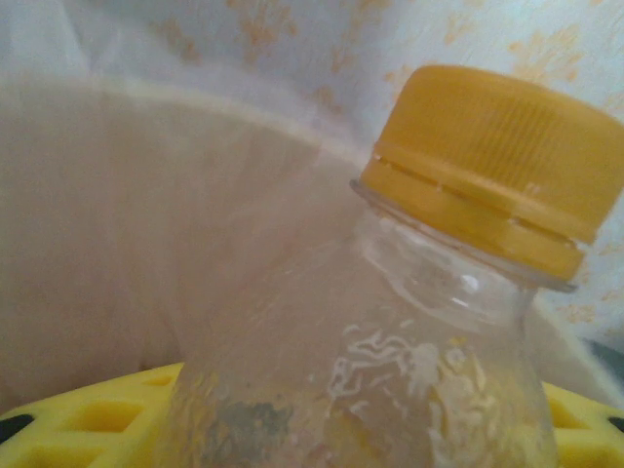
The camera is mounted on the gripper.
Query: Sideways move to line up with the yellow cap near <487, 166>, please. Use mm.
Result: 28 mm right
